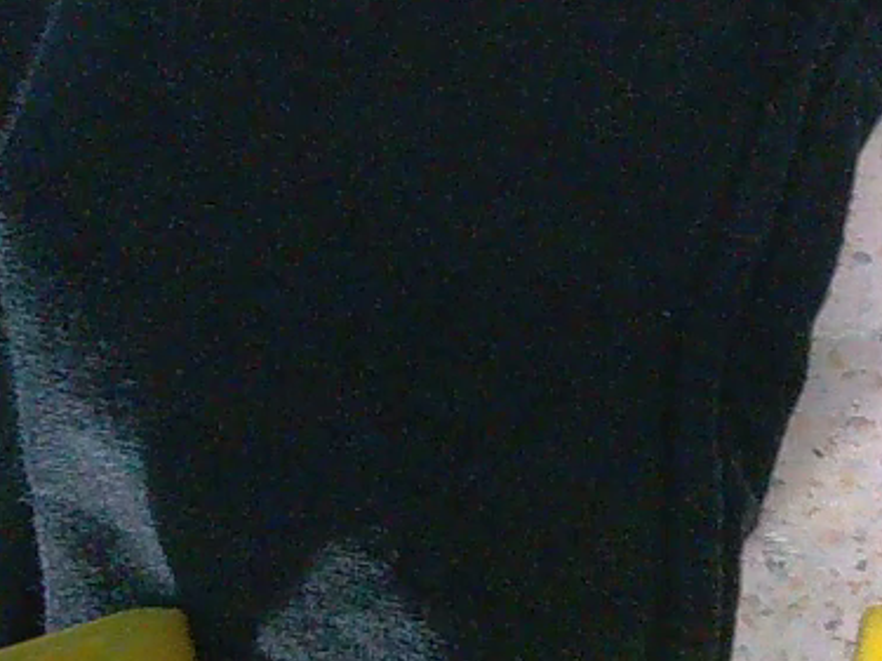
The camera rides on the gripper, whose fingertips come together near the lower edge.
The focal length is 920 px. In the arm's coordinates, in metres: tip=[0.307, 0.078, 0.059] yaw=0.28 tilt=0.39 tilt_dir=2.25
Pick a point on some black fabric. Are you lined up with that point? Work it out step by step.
Black fabric: pixel (309, 151)
Spot straight below the gripper: (571, 509)
Offset right in the image ≈ -0.026 m
Offset up in the image ≈ 0.052 m
Image right, in the arm's axes = (cos(yaw), sin(yaw)) = (cos(0.28), sin(0.28)) = (0.961, 0.276)
Image up, in the arm's axes = (-sin(yaw), cos(yaw)) = (-0.276, 0.961)
Move = offset right · image right + offset up · image up = -0.026 · (0.961, 0.276) + 0.052 · (-0.276, 0.961) = (-0.039, 0.043) m
New position = tip + move = (0.307, 0.078) + (-0.039, 0.043) = (0.268, 0.121) m
Distance to move = √((-0.039)² + 0.043²) = 0.058 m
Lined up (within 0.02 m)? 0.058 ≥ 0.02, so no
